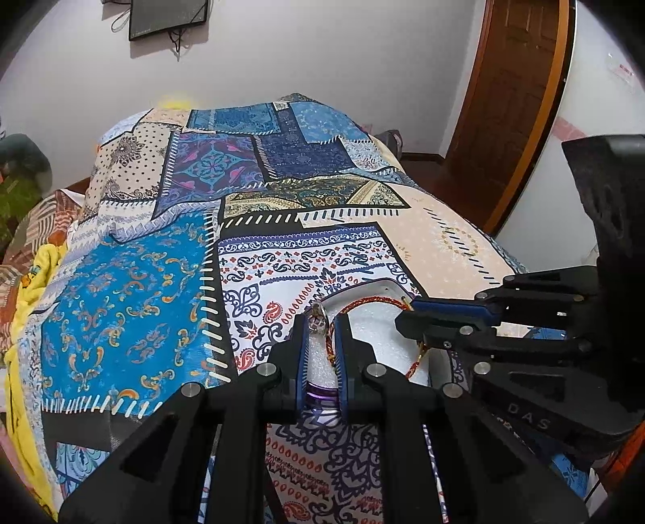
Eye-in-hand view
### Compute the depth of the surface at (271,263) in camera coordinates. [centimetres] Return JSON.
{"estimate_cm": 21}

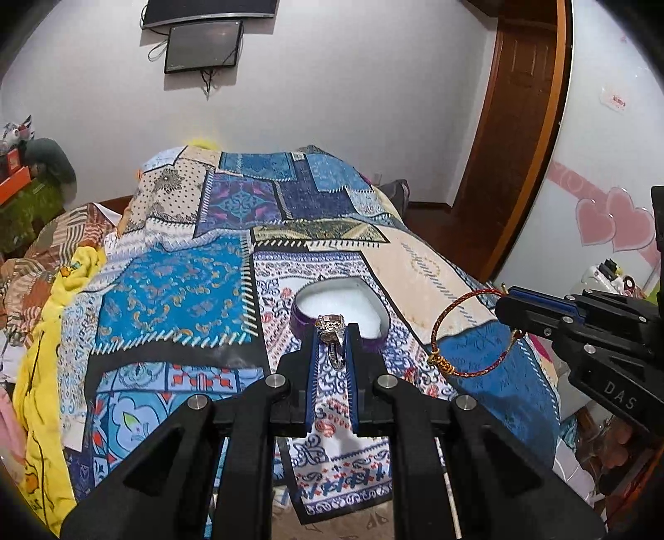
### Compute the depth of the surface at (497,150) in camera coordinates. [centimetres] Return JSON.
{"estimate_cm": 156}

